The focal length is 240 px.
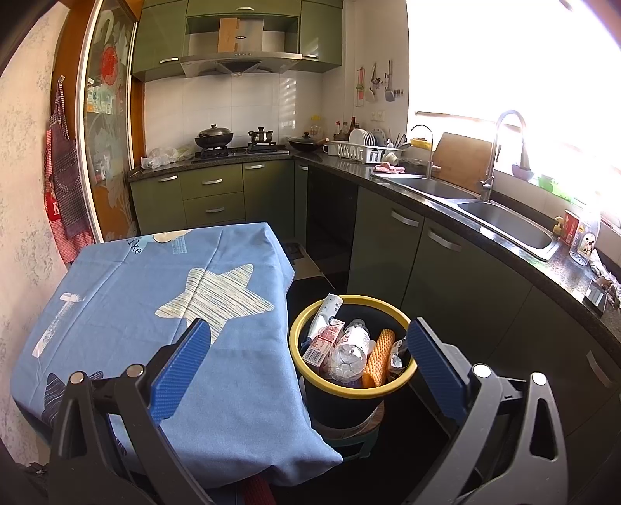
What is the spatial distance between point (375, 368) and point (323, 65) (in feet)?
7.359

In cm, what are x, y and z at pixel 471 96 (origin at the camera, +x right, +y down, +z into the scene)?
(86.3, -83.1, 82.4)

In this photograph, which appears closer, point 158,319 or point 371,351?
point 158,319

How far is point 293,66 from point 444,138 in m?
1.494

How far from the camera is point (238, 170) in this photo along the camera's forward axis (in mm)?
1611

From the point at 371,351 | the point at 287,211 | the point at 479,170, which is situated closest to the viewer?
the point at 371,351

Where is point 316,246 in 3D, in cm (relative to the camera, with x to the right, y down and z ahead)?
(5.8, -5.4, 162.3)

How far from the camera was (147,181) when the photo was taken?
4.521 ft

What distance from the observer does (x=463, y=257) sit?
0.564 metres

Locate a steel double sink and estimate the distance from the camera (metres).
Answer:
(500, 221), 0.713 metres

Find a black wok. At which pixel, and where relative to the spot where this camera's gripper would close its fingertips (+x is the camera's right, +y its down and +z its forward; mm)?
(215, 140), offset (-706, -916, 1459)

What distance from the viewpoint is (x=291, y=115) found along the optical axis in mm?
2001

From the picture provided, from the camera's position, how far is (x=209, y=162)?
150.7 cm

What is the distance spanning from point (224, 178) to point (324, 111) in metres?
1.192

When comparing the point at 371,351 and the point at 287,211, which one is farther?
the point at 287,211

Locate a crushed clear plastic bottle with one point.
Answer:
(349, 347)

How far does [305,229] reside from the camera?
177.4 cm

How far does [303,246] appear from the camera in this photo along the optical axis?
1897mm

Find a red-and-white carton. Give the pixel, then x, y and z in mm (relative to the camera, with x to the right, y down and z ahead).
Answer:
[322, 344], at (27, 168, 425)

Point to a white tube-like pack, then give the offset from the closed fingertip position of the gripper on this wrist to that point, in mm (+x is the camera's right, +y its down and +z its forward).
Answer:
[323, 314], offset (29, 76, 310)

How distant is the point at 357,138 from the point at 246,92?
3.784ft

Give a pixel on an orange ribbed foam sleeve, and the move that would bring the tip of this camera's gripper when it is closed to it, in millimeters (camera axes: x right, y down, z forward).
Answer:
[378, 357], offset (120, 138, 241)

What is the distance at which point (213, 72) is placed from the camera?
1532mm
